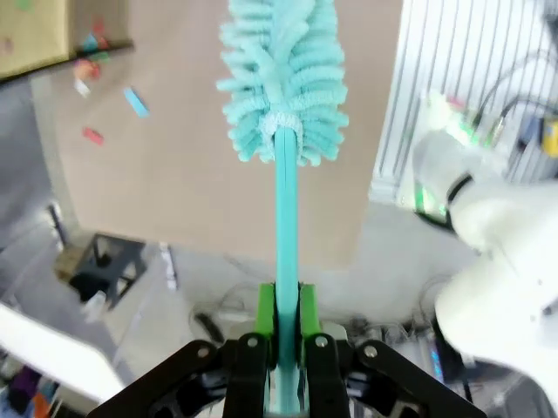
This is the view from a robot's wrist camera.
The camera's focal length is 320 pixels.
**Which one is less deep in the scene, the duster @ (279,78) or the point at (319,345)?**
the point at (319,345)

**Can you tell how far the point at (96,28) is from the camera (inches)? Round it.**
15in

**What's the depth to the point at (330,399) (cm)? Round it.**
8cm

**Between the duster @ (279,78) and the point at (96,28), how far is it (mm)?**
467mm

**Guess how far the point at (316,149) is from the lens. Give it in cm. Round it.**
15cm

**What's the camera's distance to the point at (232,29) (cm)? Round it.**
14cm

